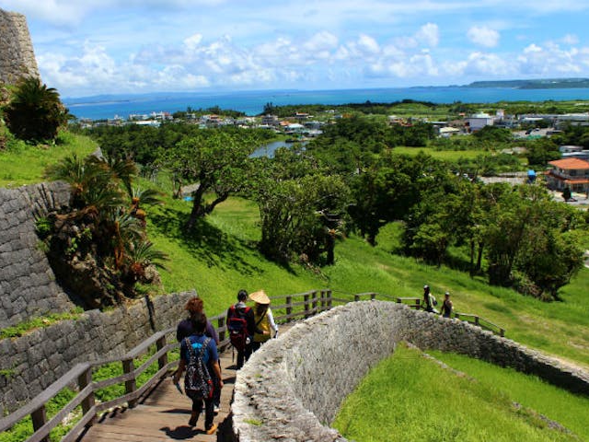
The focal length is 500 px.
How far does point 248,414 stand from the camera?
17.8 ft

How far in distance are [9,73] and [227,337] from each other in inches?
464

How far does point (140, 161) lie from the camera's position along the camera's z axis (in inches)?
2539

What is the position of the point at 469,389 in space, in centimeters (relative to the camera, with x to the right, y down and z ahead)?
(456, 440, 1309)

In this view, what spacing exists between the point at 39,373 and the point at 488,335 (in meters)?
15.2

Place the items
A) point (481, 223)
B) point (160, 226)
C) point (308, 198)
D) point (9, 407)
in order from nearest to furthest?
1. point (9, 407)
2. point (160, 226)
3. point (308, 198)
4. point (481, 223)

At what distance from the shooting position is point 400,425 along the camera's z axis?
9330mm

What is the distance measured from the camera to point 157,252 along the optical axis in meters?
12.1

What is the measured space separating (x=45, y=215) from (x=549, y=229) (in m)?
31.7

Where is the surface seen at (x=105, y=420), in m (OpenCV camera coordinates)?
(-2.45, 2.58, 6.40)

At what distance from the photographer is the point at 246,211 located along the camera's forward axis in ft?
140

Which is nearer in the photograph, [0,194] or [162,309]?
[0,194]

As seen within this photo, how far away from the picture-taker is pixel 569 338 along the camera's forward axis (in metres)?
23.1

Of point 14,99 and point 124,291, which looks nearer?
point 124,291

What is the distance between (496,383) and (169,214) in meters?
13.1

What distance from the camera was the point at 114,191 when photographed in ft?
34.1

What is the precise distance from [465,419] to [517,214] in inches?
980

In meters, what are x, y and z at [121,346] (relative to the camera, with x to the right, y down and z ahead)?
(-3.46, 2.52, 9.93)

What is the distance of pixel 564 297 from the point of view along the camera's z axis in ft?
107

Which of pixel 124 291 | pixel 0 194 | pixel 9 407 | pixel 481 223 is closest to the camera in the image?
pixel 9 407

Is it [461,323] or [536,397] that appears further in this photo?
[461,323]

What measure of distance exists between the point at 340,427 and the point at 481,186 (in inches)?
1560

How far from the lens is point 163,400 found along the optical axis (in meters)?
7.40
